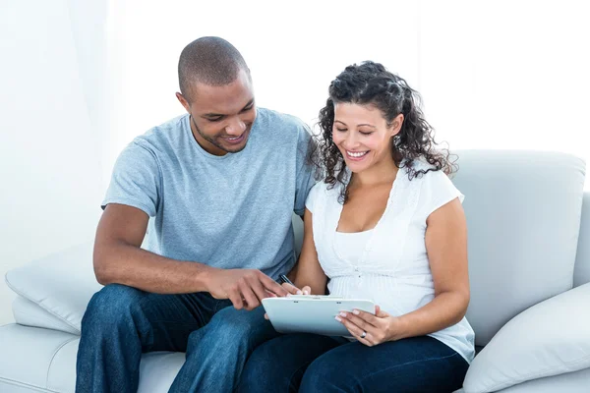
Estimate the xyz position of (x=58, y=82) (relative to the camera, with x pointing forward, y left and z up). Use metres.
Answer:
(3.30, 1.03, 0.50)

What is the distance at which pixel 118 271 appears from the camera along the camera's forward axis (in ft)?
6.09

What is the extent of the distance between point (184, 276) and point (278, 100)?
4.50 ft

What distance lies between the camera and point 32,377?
6.62 ft

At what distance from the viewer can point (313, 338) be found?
5.78ft

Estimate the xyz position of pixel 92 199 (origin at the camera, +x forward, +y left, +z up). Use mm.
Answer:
(3494, 929, -16)

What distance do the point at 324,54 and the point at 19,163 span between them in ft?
4.51

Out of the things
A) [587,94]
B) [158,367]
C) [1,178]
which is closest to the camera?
[158,367]

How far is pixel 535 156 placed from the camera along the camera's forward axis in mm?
2039

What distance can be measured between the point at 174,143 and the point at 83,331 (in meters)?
0.56

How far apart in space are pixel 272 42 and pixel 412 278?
150cm

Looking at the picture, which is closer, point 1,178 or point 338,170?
point 338,170

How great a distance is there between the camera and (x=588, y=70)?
2.48 metres

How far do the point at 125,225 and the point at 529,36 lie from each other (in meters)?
1.49

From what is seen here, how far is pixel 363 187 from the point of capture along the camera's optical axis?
1949mm

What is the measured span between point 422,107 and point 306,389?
2.65 ft

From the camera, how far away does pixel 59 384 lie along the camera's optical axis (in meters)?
1.97

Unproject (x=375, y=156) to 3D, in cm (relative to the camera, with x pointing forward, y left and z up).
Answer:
(186, -20, 10)

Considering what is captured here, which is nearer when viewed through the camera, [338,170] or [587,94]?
[338,170]

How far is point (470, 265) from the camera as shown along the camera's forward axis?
1995mm

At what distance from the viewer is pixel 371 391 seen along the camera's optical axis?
5.17ft

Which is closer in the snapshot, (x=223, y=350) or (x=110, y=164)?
(x=223, y=350)

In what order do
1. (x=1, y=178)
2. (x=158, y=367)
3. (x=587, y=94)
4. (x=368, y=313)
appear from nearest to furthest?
(x=368, y=313)
(x=158, y=367)
(x=587, y=94)
(x=1, y=178)
